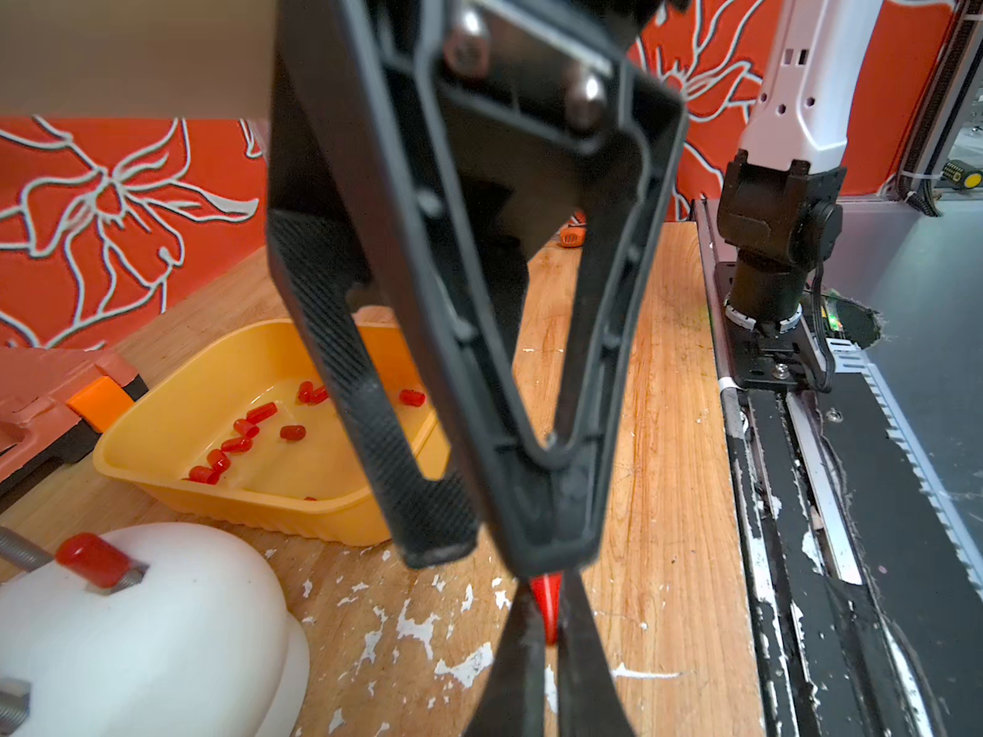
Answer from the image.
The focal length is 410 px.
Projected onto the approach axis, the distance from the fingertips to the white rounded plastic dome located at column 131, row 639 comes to 0.028 meters.
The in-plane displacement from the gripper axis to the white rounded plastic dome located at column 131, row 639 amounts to 0.152 meters left and 0.065 meters down.
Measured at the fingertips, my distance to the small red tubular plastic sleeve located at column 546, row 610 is 0.015 meters.
